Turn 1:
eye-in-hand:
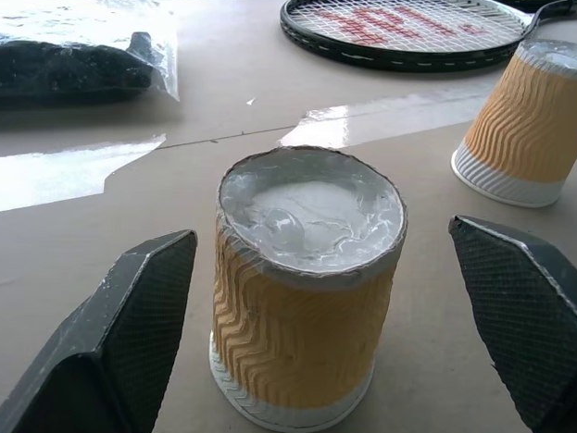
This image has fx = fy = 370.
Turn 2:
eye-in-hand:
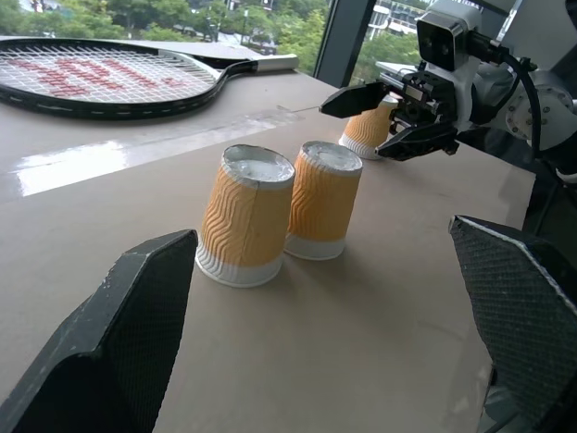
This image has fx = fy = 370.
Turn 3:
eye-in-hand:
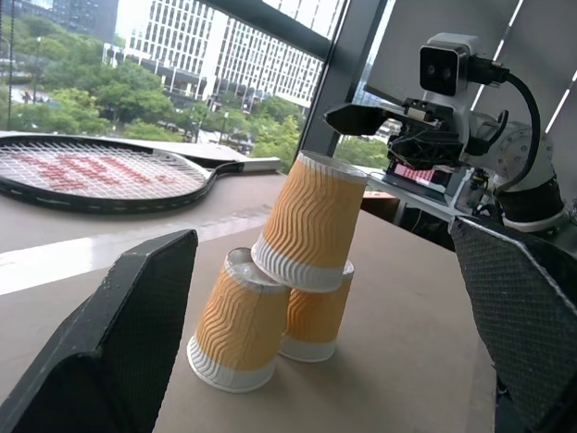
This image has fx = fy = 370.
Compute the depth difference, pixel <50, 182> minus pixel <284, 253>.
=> Relative to pixel <284, 253>, pixel <50, 182> is further back by 0.196 metres.
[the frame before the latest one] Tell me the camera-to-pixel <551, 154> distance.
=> From the lens, pixel <551, 154> is about 0.376 metres away.
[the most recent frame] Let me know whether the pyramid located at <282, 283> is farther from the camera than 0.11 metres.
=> Yep.
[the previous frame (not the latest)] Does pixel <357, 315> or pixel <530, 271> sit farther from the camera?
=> Looking at pixel <357, 315> and pixel <530, 271>, the one further back is pixel <357, 315>.
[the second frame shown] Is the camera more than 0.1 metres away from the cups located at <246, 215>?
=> Yep.
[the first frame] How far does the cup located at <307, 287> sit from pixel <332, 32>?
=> Measured point to point, pixel <332, 32> and the cup located at <307, 287> are 0.409 metres apart.
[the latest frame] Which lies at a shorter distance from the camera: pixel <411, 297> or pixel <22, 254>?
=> The nearer to the camera, of pixel <411, 297> and pixel <22, 254>, is pixel <22, 254>.
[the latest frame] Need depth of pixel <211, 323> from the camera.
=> The estimated depth of pixel <211, 323> from the camera is 0.260 metres.
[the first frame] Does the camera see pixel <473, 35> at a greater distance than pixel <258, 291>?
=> Yep.
